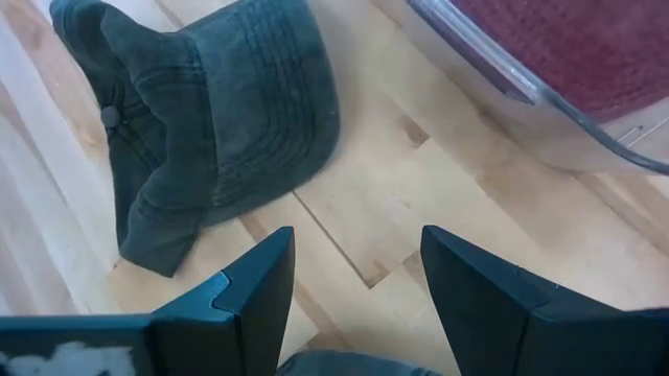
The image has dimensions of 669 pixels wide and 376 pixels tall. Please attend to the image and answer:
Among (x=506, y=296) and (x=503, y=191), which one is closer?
(x=506, y=296)

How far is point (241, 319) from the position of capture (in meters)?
0.061

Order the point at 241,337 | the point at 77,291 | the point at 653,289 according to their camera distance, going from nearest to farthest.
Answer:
the point at 241,337 < the point at 653,289 < the point at 77,291

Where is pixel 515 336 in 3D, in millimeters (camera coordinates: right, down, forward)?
(33, 27, 61)

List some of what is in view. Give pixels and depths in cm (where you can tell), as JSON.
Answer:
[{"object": "dark grey hat", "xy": [209, 115], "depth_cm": 19.3}, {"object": "maroon hat", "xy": [585, 42]}]

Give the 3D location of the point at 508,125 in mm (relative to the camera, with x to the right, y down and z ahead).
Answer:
(94, -34, 182)

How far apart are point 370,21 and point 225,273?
0.192 m

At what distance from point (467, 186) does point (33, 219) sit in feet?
1.252

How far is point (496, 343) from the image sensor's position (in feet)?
0.223

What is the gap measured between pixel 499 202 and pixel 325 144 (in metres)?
0.100

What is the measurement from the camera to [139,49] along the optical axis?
0.631 ft

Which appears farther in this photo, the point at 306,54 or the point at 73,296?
the point at 73,296

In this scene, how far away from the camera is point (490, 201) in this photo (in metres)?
0.184

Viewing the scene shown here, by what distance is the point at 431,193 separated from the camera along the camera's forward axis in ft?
0.638

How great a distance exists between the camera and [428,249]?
102 millimetres

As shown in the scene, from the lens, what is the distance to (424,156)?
19.7 centimetres

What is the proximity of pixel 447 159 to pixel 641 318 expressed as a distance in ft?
0.522

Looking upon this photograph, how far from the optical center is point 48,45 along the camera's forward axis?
12.91 inches
